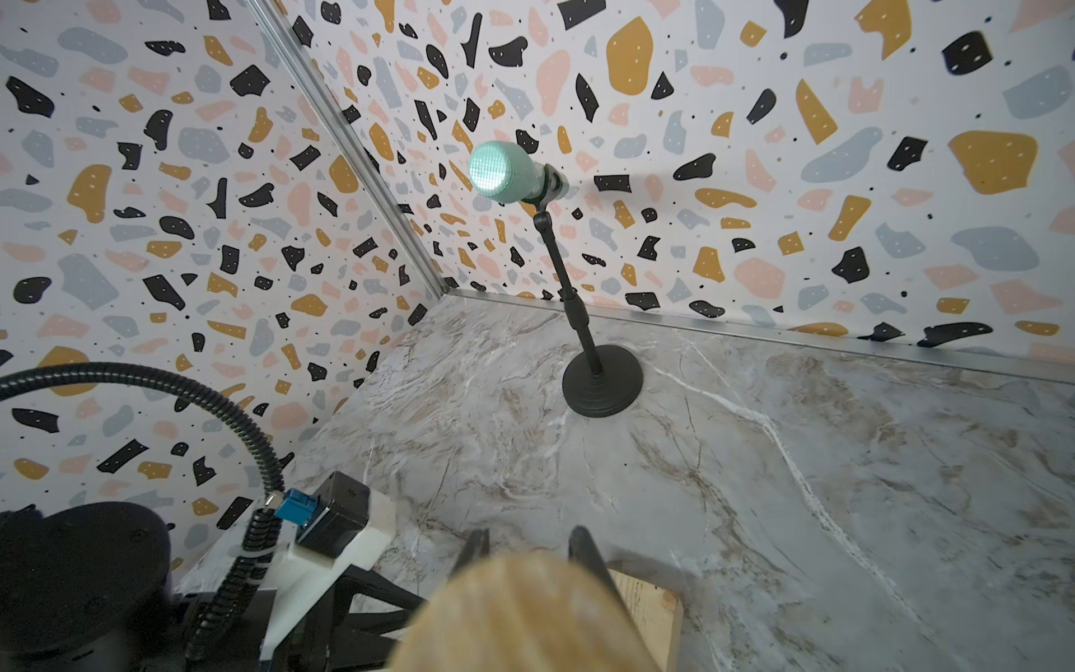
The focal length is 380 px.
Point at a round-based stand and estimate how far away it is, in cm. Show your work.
Location: (599, 395)
Endpoints: (564, 396), (640, 366)
Span in pixels = sqrt((640 - 564)**2 + (396 - 366)**2) = 82 px
True span ~ 11.2 cm
Depth = focal length * true span / span in pixels = 380 * 11.2 / 82 = 51.9 cm
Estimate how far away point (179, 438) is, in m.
0.629
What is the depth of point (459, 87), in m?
0.546
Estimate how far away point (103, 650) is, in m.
0.151
